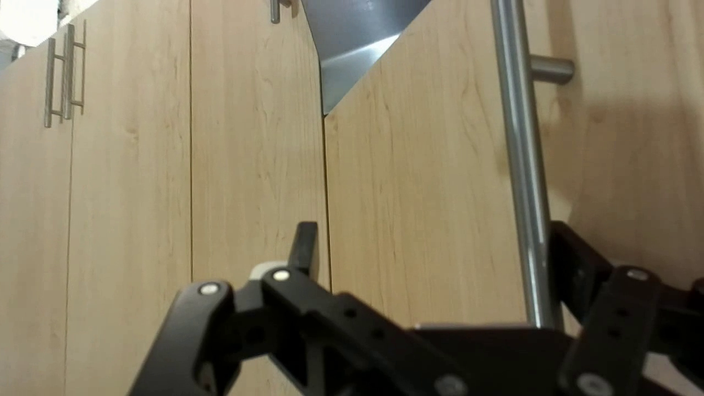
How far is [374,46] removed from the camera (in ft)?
1.499

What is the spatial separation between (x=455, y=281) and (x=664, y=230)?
0.168 metres

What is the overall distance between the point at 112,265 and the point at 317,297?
0.759 m

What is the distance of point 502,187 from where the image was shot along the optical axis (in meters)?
0.370

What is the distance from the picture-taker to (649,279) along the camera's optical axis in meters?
0.113

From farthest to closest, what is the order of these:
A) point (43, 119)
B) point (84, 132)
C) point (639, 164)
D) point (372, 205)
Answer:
point (43, 119) > point (84, 132) > point (372, 205) > point (639, 164)

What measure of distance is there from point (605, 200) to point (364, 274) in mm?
236

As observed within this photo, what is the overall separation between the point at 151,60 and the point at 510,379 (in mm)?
793

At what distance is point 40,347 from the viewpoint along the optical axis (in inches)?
33.58

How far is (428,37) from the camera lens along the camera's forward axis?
421 millimetres

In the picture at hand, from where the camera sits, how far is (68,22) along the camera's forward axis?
0.908 meters

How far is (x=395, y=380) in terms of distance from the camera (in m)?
0.072

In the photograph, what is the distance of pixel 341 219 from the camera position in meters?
0.459

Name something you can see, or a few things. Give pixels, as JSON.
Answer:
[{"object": "bar handle", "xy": [527, 164]}]

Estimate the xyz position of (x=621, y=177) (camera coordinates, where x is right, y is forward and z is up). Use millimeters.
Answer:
(213, 322, 17)

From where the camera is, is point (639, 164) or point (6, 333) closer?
point (639, 164)

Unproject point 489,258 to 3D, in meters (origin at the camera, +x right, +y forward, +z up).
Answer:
(0.123, 0.369, -0.055)

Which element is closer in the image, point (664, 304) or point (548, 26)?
point (664, 304)
